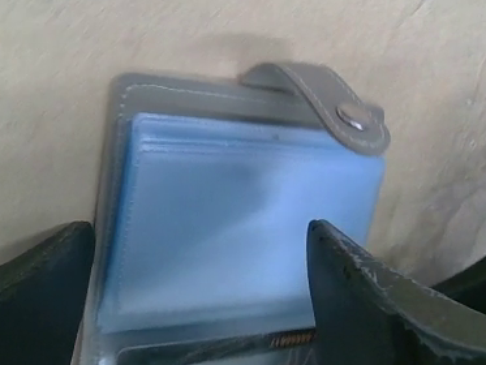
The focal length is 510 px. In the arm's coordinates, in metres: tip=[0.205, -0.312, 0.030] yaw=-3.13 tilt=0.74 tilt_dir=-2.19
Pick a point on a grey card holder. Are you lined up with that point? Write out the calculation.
Grey card holder: at (218, 168)
Spot straight below the gripper: (191, 226)
Error right in the picture ≈ 0.008 m
Error up in the picture ≈ 0.017 m
Picture right, in the arm's axes = (cos(yaw), sin(yaw)) = (cos(-3.13), sin(-3.13)) = (-1.000, -0.012)
Picture up, in the arm's axes = (-sin(yaw), cos(yaw)) = (0.012, -1.000)
Move = error right * picture right + error up * picture up = 0.008 * (-1.000, -0.012) + 0.017 * (0.012, -1.000) = (-0.008, -0.017) m
New position = tip + move = (0.205, -0.312) + (-0.008, -0.017) = (0.197, -0.329) m
Distance to move = sqrt((-0.008)^2 + (-0.017)^2) = 0.019 m
Lined up (within 0.02 m)? 0.019 < 0.02, so yes
